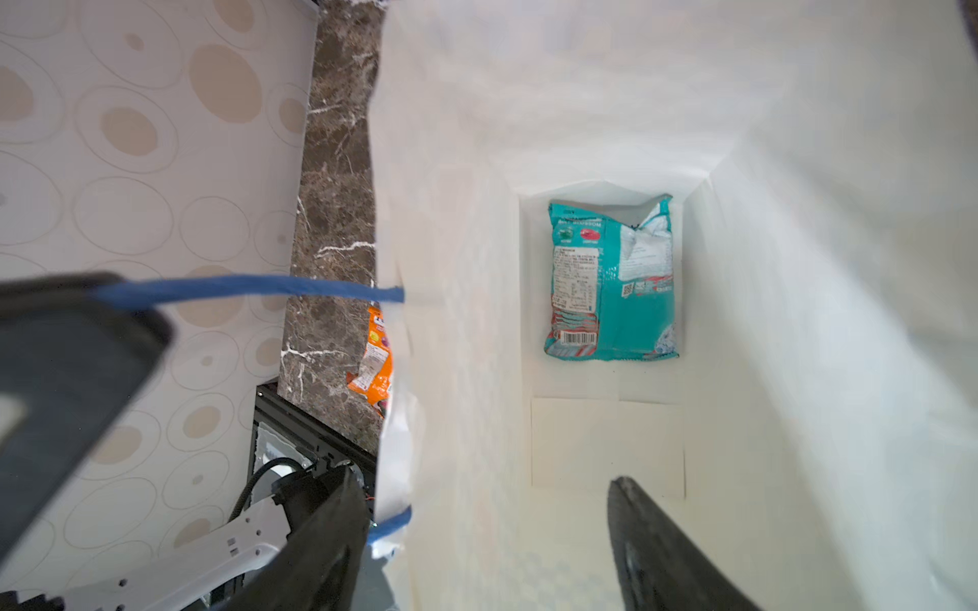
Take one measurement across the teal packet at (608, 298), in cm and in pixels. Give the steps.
Actual span ≈ 13.2 cm
Edges: (605, 215), (611, 359)
Apparent span = √((611 − 605)² + (359 − 215)²) = 144 px
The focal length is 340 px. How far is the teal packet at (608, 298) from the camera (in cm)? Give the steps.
Distance = focal length × actual span ÷ apparent span = 340 × 13.2 ÷ 144 = 31.2 cm
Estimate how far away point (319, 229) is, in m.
0.61
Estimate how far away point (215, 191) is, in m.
0.59
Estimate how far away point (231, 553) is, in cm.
36.2
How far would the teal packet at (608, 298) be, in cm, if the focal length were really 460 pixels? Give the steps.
Distance = focal length × actual span ÷ apparent span = 460 × 13.2 ÷ 144 = 42.2 cm
